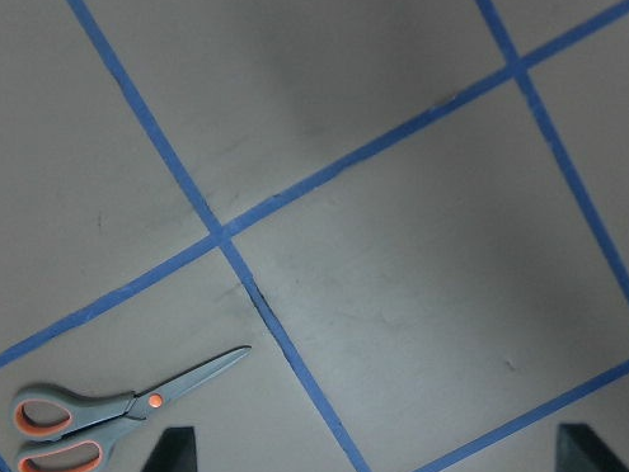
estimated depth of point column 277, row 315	43.7 centimetres
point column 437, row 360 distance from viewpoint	44.1 centimetres
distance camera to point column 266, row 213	42.4 centimetres
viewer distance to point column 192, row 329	44.1 centimetres
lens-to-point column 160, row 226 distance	42.7 centimetres
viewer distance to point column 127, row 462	46.1 centimetres
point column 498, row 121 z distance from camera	40.8 centimetres
